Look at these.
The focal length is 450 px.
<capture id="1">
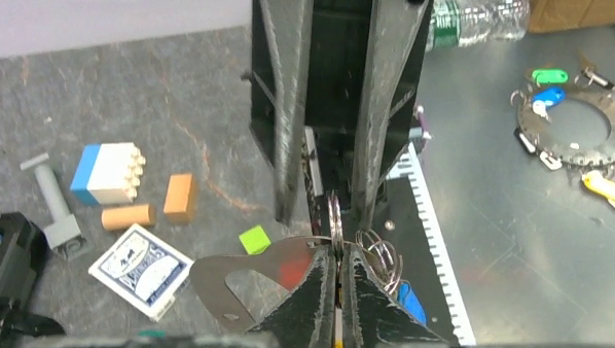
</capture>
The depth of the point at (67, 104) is 0.64 m.
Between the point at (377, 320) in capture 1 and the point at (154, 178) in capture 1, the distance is 0.50 m.
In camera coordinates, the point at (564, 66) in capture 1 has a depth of 0.59 m.
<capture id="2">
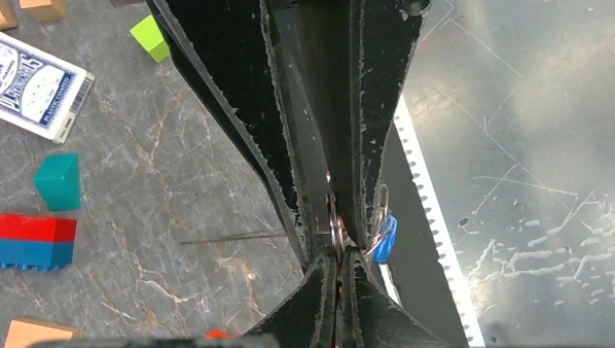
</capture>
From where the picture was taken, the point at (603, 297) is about 0.37 m away.
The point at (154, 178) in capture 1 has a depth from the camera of 0.55 m.
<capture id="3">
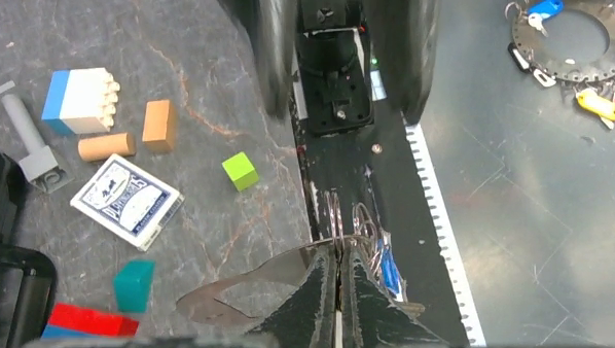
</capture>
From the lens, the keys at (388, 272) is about 0.40 m away.
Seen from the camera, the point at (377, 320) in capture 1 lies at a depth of 0.08 m.
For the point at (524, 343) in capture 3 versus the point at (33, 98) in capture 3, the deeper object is the point at (33, 98) in capture 3.
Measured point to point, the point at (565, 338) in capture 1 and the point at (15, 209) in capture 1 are 0.61 m apart.
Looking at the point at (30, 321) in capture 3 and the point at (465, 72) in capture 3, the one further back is the point at (465, 72) in capture 3.
